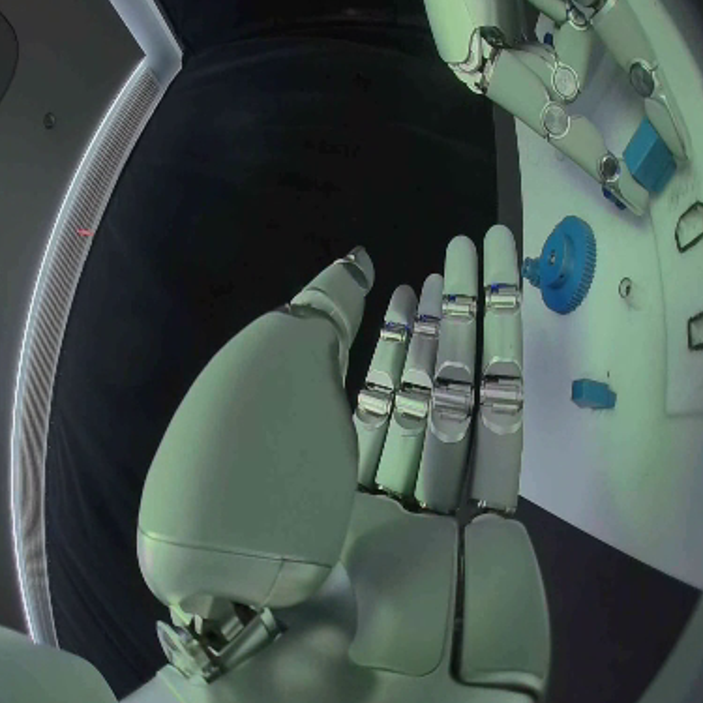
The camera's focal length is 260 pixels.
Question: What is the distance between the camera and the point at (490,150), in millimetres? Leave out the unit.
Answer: 596

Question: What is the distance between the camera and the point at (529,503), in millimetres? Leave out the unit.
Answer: 158

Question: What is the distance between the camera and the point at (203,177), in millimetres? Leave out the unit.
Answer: 669

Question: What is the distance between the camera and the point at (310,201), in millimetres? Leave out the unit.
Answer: 612

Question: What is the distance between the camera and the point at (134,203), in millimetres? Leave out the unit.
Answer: 698

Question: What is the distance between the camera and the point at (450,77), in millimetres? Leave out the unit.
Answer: 640

